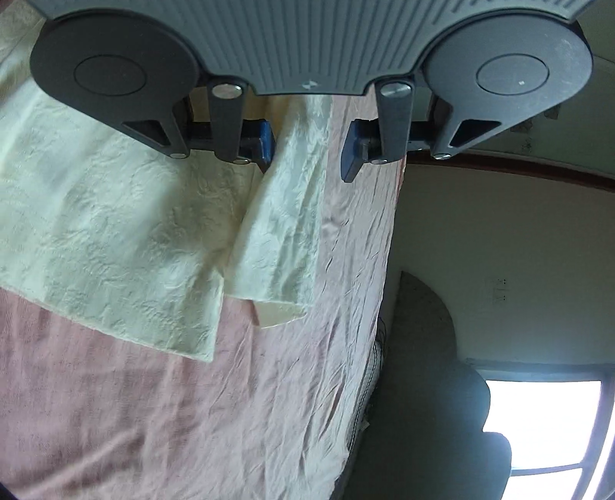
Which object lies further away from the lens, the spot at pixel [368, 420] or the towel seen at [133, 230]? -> spot at pixel [368, 420]
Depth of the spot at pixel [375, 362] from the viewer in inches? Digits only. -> 36.6
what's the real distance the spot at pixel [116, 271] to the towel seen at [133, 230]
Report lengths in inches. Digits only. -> 0.6
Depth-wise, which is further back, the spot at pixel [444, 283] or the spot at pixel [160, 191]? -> spot at pixel [444, 283]
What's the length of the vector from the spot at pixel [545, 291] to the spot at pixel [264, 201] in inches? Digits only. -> 60.5
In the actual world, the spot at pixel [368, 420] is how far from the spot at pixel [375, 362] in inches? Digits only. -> 13.0
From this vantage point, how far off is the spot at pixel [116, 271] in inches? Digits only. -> 3.3
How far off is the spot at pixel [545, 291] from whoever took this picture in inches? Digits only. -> 41.3
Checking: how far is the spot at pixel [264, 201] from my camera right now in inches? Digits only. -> 4.8
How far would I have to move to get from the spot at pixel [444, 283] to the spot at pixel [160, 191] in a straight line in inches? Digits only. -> 53.8
